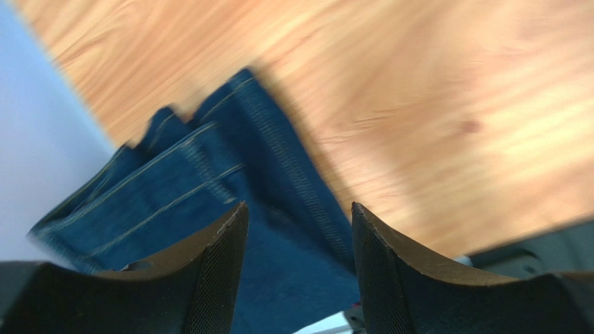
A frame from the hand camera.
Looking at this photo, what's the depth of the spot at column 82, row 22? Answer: Roughly 31.6 cm from the viewpoint.
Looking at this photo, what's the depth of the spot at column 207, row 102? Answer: Roughly 26.2 cm from the viewpoint.
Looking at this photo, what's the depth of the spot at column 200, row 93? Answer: Roughly 30.7 cm from the viewpoint.
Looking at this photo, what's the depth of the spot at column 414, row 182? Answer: Roughly 28.1 cm from the viewpoint.
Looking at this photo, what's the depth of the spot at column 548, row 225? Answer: Roughly 26.2 cm from the viewpoint.
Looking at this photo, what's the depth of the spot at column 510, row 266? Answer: Roughly 27.4 cm from the viewpoint.
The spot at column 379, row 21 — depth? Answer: I'd estimate 24.4 cm.
